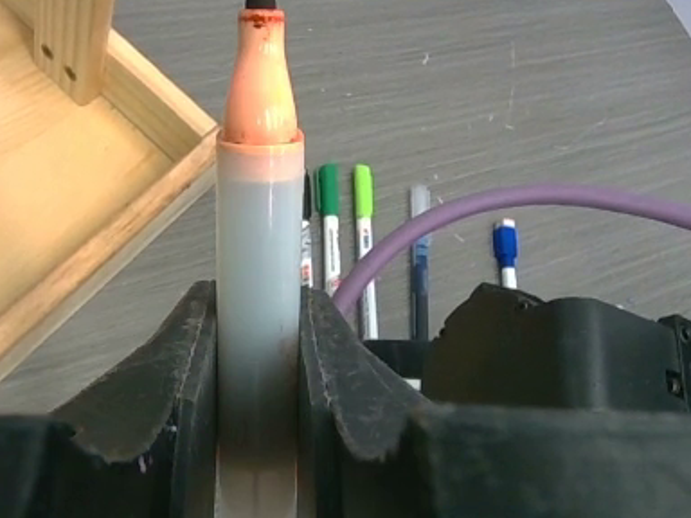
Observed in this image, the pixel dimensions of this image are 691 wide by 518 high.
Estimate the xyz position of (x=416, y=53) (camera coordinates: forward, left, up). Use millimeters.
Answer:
(587, -58, 171)

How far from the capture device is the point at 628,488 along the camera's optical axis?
35 millimetres

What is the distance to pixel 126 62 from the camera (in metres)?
0.413

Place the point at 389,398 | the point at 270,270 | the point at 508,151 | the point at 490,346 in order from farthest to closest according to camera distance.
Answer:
the point at 508,151 > the point at 490,346 > the point at 270,270 > the point at 389,398

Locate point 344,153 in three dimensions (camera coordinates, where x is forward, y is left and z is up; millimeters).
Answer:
(519, 2, 77)

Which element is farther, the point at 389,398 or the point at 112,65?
the point at 112,65

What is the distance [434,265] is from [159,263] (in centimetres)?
19.6

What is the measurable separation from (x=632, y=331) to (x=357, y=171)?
1.007 feet

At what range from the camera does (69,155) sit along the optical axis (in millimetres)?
426

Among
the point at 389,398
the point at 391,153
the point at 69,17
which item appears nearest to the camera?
the point at 389,398

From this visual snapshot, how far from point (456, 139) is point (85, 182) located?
0.954 feet

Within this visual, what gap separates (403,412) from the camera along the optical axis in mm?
85

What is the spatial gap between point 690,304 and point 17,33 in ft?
1.799

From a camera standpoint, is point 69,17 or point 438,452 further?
point 69,17

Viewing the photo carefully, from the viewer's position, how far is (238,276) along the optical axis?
11.3cm

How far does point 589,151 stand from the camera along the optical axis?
24.50 inches

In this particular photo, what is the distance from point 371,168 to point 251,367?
0.418 metres

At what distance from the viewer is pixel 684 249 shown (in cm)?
62.0

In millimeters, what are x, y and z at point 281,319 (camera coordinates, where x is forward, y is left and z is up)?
(116, 11, -10)

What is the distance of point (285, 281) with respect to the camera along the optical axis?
0.377 feet

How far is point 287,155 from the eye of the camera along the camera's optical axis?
108 mm

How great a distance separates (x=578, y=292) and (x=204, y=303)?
0.473 metres

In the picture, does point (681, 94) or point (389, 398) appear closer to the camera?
point (389, 398)
